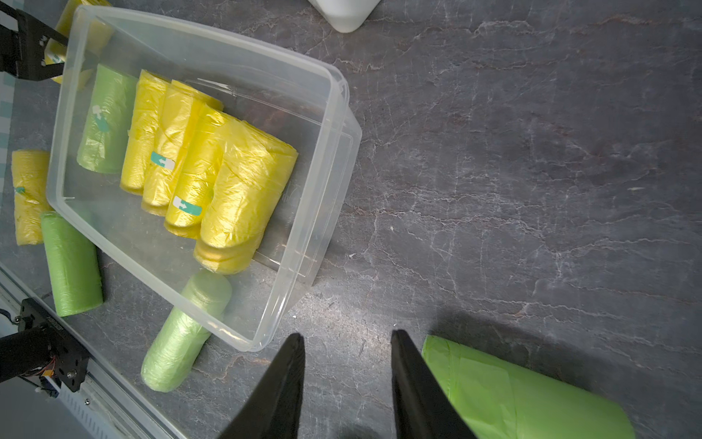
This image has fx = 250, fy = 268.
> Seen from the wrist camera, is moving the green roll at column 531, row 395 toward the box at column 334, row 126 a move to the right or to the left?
left
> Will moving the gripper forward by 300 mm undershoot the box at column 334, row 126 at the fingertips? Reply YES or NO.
NO
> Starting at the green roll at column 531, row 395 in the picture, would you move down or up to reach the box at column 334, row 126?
up
